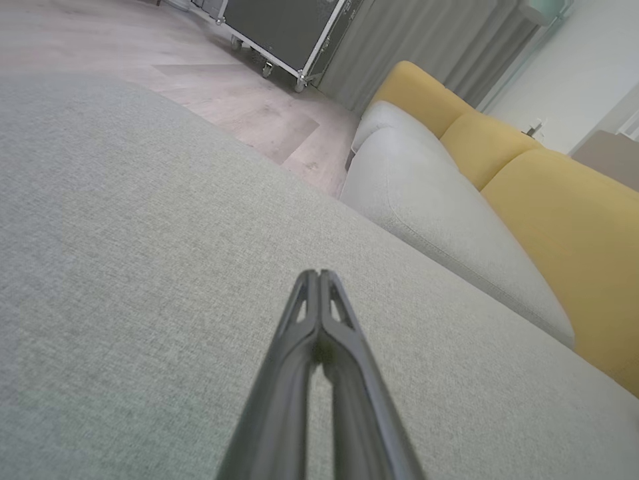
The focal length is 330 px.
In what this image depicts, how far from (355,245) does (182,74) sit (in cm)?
163.5

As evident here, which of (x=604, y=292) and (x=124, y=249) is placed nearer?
(x=124, y=249)

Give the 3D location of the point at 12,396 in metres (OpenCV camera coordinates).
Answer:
(-0.110, 0.056, 0.107)

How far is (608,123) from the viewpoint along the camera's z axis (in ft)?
5.145

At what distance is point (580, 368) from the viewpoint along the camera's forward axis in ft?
1.406

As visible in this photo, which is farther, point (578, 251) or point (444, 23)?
point (444, 23)

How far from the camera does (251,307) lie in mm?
192

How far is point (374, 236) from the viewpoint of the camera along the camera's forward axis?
15.17 inches

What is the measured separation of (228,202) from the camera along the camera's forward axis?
10.45 inches

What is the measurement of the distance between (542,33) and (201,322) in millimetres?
3848

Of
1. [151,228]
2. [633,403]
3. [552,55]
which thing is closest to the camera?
[151,228]

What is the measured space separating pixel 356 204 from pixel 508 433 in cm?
61.3

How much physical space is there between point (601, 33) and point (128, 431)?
2.966m

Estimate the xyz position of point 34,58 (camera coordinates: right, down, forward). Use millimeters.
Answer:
(-884, -566, 976)

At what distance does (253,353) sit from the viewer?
17.0 cm

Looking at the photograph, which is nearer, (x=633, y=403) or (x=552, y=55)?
(x=633, y=403)

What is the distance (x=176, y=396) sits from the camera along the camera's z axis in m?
0.136

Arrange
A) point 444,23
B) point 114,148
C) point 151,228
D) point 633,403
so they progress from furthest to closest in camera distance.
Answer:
point 444,23, point 633,403, point 114,148, point 151,228

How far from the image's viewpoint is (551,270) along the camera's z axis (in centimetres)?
94.2

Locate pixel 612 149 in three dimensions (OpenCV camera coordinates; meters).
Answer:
(1.313, -0.409, 1.433)

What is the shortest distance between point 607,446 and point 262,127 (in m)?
1.626

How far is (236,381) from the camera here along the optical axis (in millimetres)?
154

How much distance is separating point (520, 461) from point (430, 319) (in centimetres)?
11.9
